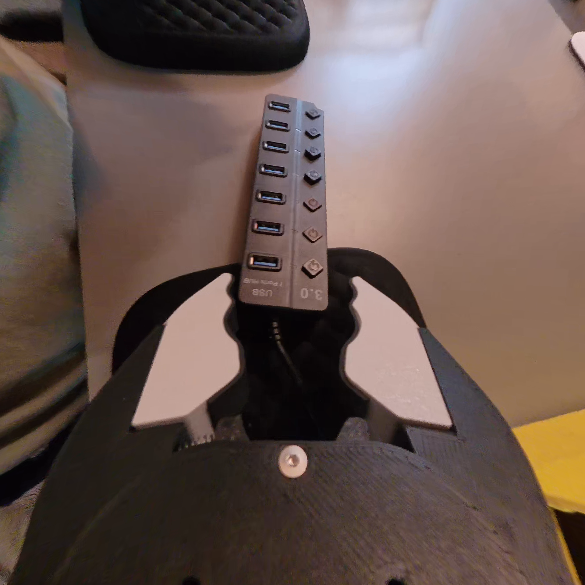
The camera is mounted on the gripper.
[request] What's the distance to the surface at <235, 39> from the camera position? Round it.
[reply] The surface at <235, 39> has a depth from the camera of 20 centimetres.
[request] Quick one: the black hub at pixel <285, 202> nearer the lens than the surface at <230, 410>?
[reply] No
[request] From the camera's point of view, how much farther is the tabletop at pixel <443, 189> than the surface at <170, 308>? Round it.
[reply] The tabletop at pixel <443, 189> is more remote from the camera than the surface at <170, 308> by 8 centimetres.
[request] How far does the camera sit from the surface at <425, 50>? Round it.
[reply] The z-distance from the camera to the surface at <425, 50> is 26 centimetres.
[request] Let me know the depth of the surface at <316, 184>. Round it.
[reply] The camera's distance to the surface at <316, 184> comes out to 15 centimetres.
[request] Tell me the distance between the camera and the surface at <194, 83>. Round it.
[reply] From the viewpoint of this photo, the surface at <194, 83> is 20 centimetres away.
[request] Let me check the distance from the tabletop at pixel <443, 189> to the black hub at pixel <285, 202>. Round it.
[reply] The distance of the tabletop at pixel <443, 189> from the black hub at pixel <285, 202> is about 16 centimetres.
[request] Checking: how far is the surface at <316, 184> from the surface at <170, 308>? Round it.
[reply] The distance of the surface at <316, 184> from the surface at <170, 308> is about 11 centimetres.
